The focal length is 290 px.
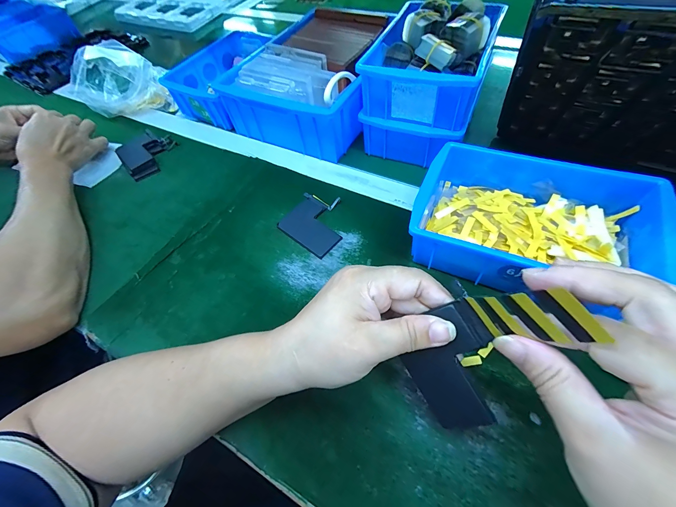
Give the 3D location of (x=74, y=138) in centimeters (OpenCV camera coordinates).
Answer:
(-38.6, -16.9, 43.0)

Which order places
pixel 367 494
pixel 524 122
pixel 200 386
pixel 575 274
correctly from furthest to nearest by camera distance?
pixel 524 122 → pixel 367 494 → pixel 200 386 → pixel 575 274

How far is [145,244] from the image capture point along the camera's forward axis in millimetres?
369

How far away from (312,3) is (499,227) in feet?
2.816

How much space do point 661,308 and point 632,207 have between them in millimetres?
233

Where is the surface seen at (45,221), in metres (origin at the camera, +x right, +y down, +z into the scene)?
(-0.319, -0.035, 0.320)

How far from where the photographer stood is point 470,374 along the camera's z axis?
0.254m

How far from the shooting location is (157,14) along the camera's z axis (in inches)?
32.81

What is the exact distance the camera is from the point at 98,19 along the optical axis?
1.060m

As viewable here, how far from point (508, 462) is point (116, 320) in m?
0.382

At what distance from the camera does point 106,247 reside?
371mm

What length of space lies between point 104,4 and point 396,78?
1.372 meters

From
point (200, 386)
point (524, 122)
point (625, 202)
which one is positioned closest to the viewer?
point (200, 386)

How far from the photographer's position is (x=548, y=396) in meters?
0.129

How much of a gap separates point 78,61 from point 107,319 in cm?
49.5

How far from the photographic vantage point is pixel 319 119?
0.371m

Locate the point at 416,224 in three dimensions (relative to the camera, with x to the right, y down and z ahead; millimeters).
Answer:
(72, -27, 270)

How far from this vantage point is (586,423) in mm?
117

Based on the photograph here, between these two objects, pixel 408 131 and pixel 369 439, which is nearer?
pixel 369 439

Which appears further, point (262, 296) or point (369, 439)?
point (262, 296)

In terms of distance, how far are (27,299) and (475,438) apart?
0.414m

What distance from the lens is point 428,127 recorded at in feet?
1.135
